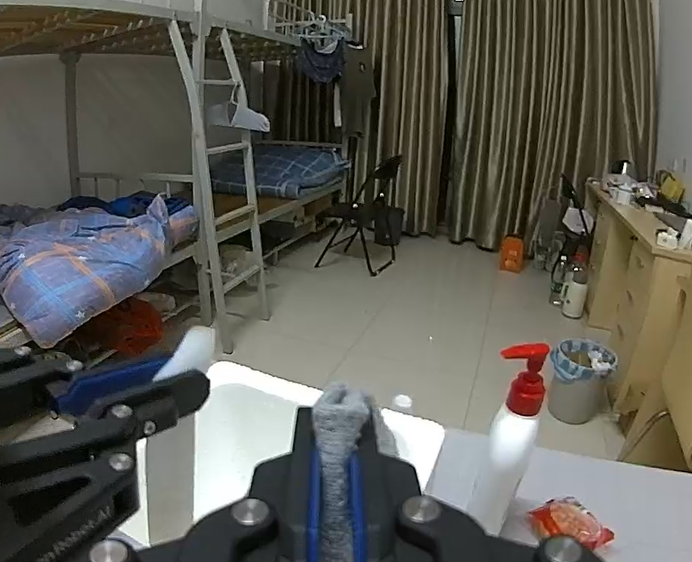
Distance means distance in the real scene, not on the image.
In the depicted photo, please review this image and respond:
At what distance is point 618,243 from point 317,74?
6.818ft

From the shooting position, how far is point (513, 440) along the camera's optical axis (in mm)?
308

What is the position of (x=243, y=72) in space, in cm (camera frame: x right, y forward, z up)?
(-86.3, 362.8, 179.9)

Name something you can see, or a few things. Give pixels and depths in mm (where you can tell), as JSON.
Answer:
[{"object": "bench", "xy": [672, 512], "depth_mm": 365}, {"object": "pump bottle", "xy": [514, 452], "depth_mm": 307}, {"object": "grey sock", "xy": [341, 429], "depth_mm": 100}, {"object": "red packet", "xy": [570, 523]}]

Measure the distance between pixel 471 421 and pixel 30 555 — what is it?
1.762m

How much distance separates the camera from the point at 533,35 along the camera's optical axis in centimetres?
303.4

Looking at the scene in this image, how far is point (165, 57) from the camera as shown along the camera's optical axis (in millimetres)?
2804

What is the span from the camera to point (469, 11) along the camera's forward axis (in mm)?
3141

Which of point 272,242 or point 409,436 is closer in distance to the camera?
point 409,436

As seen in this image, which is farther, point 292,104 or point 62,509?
point 292,104

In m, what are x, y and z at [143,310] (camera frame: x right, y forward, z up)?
(-0.874, 1.865, -0.123)

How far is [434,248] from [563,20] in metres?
2.167

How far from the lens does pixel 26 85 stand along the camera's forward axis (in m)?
1.860

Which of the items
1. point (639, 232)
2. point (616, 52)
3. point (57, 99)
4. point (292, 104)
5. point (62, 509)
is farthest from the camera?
point (292, 104)

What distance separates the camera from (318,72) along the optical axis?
2.779m

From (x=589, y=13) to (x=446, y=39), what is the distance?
3.960 ft

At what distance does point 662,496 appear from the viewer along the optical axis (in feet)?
1.279

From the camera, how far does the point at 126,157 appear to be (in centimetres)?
267.9
